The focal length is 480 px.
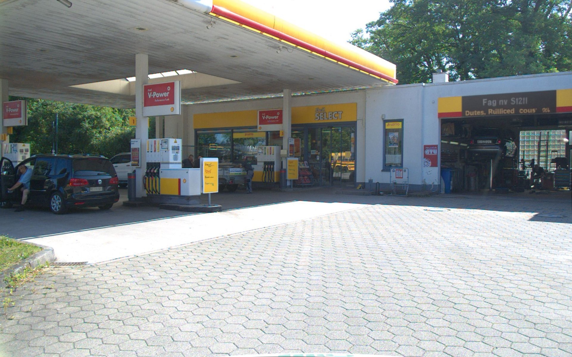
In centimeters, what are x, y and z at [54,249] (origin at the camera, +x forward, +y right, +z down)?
(785, -386, 115)

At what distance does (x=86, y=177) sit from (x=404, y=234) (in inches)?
345

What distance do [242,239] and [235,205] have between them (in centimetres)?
671

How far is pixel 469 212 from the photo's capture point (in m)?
13.4

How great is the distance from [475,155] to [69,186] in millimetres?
17395

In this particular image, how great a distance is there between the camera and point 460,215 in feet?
42.3

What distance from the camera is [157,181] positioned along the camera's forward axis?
15215mm

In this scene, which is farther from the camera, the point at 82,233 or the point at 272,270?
the point at 82,233

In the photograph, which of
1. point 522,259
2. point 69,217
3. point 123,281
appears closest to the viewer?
point 123,281

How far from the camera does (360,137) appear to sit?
73.5 ft

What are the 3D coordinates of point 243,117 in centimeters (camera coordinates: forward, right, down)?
(2611, -254, -300)

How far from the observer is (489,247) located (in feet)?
28.2

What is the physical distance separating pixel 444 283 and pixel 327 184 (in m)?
20.3

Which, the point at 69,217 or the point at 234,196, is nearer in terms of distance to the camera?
the point at 69,217

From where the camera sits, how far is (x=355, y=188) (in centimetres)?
2193

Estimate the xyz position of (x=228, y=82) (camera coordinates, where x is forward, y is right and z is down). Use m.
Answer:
(21.79, -2.79, -4.01)

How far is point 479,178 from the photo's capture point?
26.6 meters

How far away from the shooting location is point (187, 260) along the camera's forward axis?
7.72 meters

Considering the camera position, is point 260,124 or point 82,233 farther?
point 260,124

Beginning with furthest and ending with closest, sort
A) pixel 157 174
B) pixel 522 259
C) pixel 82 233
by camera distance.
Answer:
1. pixel 157 174
2. pixel 82 233
3. pixel 522 259

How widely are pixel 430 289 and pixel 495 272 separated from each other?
1402mm

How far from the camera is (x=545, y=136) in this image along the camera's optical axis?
2608 centimetres

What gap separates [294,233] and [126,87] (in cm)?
1847
